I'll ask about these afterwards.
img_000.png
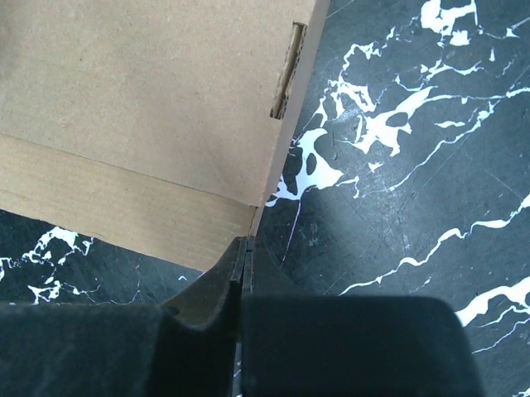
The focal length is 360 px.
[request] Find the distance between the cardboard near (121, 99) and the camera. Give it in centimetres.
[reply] It's 12.1 centimeters away.
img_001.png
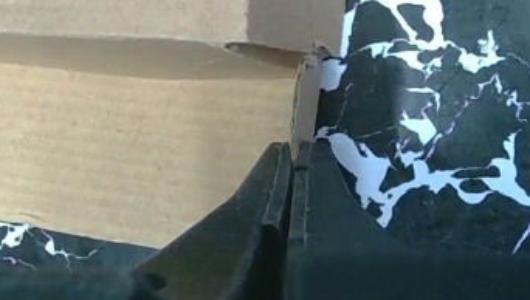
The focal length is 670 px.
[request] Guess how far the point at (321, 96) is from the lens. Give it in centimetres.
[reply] About 16.3 centimeters.
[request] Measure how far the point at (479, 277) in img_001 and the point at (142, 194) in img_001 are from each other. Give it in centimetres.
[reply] About 15.1 centimeters apart.
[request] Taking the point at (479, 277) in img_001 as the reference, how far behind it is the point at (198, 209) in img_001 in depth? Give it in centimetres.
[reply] It's 14.0 centimeters deeper.
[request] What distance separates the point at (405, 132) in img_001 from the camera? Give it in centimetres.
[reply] I'd say 15.5 centimeters.
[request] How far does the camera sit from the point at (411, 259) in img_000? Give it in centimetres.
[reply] Maybe 17.0 centimeters.
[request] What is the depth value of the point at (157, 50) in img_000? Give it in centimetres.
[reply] Maybe 11.7 centimeters.
